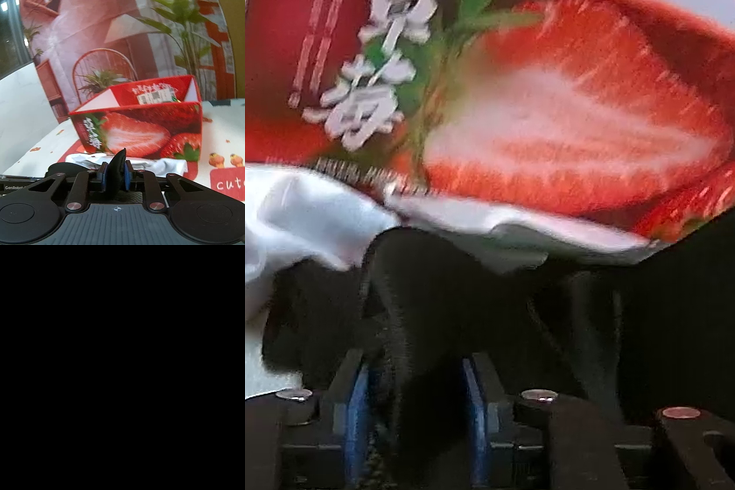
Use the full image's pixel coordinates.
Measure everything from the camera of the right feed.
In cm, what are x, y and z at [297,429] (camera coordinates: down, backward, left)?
(2.8, -9.2, 2.8)

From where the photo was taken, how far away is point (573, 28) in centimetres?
25.9

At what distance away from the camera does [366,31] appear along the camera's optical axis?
0.244 metres

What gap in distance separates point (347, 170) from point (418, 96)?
5.0 cm

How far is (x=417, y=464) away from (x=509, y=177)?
197 mm

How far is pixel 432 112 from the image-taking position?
0.909 feet

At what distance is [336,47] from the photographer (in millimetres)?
247

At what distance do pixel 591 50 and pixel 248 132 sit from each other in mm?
153

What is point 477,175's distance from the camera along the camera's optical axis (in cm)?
30.6

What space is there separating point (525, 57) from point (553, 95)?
0.024m

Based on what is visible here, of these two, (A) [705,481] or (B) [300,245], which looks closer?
(A) [705,481]

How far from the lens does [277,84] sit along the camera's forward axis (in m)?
0.254

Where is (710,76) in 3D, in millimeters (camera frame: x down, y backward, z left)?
(-76, -285, -105)

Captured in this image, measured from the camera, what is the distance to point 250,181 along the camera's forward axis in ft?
0.760

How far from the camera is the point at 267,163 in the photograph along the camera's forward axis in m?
0.281

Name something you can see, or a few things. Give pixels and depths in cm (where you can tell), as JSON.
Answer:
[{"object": "strawberry box", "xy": [513, 111], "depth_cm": 28.3}, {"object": "black sock", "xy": [732, 321]}]

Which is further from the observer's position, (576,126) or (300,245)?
(576,126)
